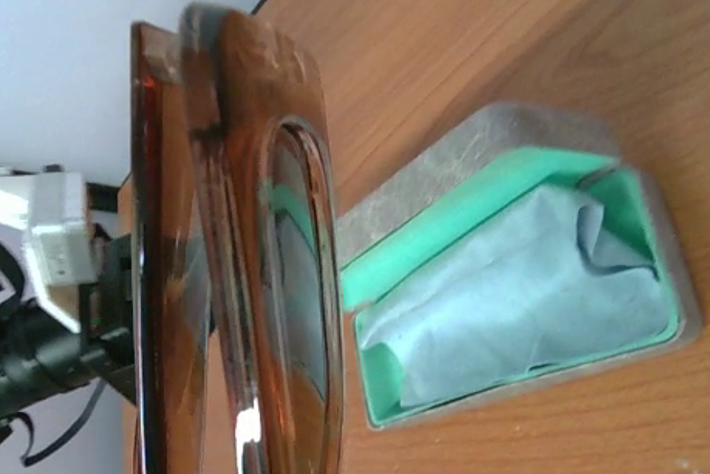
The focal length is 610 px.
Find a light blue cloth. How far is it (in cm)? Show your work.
Position in the image: (526, 310)
Endpoints: (461, 240), (547, 365)
Apparent size = √((547 - 461)² + (365 - 240)²) = 152 px
True size ≈ 6.0 cm
Distance from the camera = focal length × true size / apparent size = 610 × 6.0 / 152 = 24.1 cm
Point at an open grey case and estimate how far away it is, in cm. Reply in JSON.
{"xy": [501, 293], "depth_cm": 25.3}
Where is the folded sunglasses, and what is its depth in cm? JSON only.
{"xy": [240, 253], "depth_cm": 7.0}
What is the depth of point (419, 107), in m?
0.317
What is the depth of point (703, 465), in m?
0.197
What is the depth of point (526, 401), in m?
0.255
